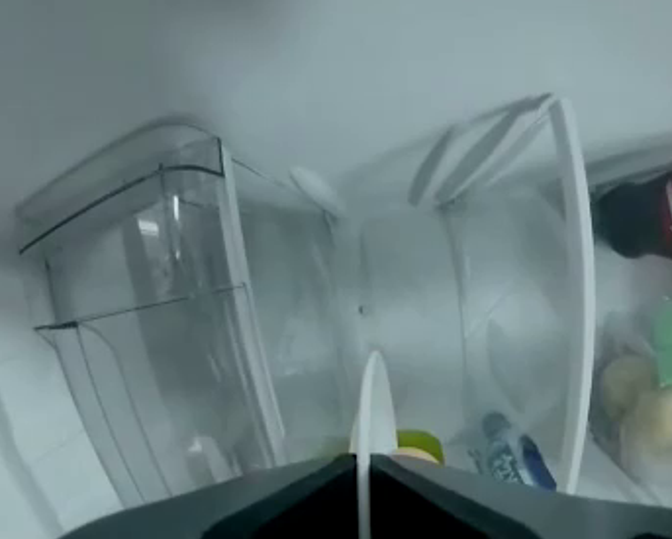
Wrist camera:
What's the z-distance of the spot at (132,232) from the camera?

approximately 119mm

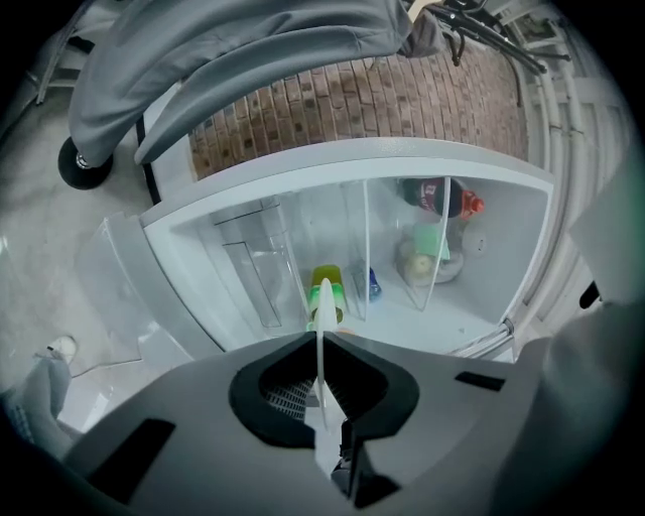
What's the z-distance of the spot at (233,329) from the camera?

approximately 289mm

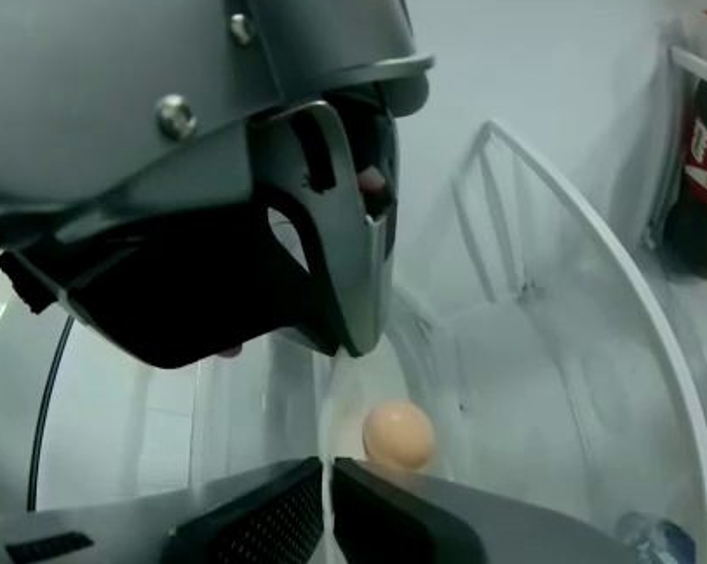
What's the z-distance of the spot at (509,355) from the camera?

approximately 335mm

